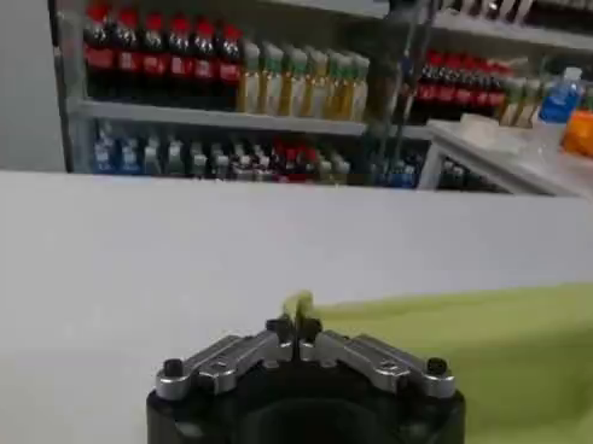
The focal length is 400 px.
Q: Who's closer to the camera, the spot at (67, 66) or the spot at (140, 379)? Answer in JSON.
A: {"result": "spot at (140, 379)"}
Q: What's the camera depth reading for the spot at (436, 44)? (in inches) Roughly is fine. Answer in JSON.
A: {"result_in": 63}
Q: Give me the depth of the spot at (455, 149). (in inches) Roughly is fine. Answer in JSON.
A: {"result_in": 46}
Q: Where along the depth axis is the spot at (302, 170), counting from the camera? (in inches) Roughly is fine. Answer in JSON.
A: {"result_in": 53}
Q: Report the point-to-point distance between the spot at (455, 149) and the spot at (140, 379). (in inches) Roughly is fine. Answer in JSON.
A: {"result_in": 43}
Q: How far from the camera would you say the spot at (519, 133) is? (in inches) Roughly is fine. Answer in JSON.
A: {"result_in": 51}
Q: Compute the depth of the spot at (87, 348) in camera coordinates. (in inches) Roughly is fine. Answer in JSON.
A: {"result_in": 11}
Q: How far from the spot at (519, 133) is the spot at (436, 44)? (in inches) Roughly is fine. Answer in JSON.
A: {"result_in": 22}
